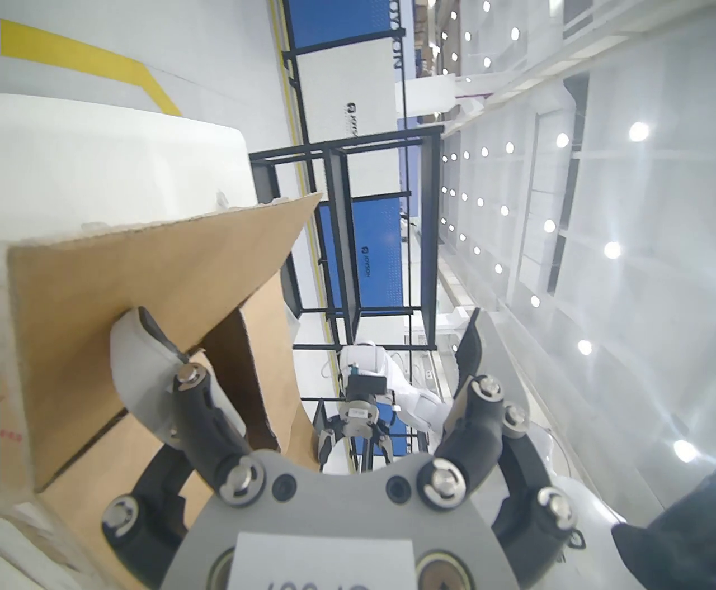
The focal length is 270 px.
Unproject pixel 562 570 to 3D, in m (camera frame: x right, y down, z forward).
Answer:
(0.308, 0.379, 0.325)

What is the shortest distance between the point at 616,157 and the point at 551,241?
161.9 centimetres

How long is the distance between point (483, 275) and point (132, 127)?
23.795ft

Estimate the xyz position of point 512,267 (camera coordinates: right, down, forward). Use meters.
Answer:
(3.660, -0.686, 5.649)

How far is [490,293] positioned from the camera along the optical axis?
6374 mm

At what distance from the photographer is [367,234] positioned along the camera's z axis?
3057 mm

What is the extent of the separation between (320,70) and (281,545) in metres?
3.24

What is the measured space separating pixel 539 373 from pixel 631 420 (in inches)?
63.97

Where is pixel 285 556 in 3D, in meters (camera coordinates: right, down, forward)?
(-0.010, 0.047, 0.046)

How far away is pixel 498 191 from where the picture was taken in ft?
18.85

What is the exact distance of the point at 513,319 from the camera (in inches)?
228.02

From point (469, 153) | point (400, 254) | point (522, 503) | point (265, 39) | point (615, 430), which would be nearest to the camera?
point (522, 503)

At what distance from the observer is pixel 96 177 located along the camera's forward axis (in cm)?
27.1

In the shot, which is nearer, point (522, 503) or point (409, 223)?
point (522, 503)

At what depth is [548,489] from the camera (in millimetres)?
66

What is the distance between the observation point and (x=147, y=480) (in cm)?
7.4

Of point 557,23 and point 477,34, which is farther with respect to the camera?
point 477,34

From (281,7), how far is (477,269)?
6.16 m

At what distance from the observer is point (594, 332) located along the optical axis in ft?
14.53

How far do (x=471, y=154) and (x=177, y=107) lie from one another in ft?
20.50

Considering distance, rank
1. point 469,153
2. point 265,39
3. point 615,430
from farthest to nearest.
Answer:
point 469,153
point 615,430
point 265,39

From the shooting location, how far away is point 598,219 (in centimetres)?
423.0

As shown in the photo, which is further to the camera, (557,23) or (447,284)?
(447,284)
